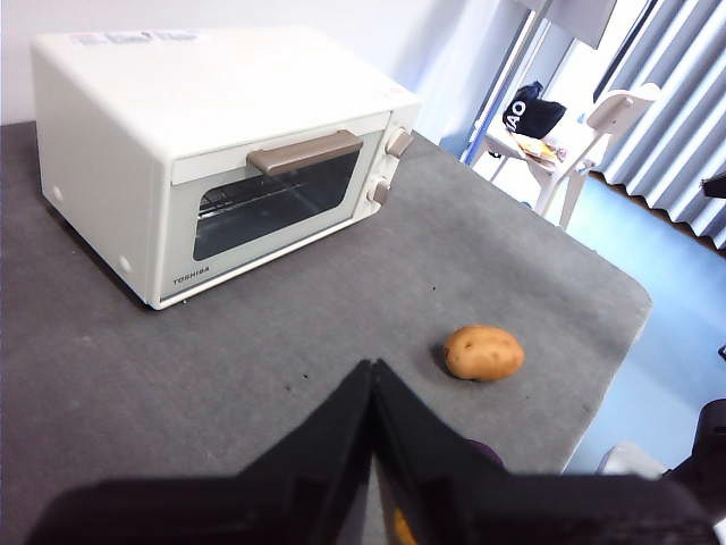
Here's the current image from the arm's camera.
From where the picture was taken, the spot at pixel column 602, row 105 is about 172.5 cm away.
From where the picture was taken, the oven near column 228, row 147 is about 43.0 cm away.
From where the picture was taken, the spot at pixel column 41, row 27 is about 62.9 cm away.
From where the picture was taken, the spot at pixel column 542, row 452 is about 55.6 cm away.
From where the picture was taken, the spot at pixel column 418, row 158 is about 98.1 cm away.
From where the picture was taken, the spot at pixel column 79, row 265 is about 54.6 cm away.
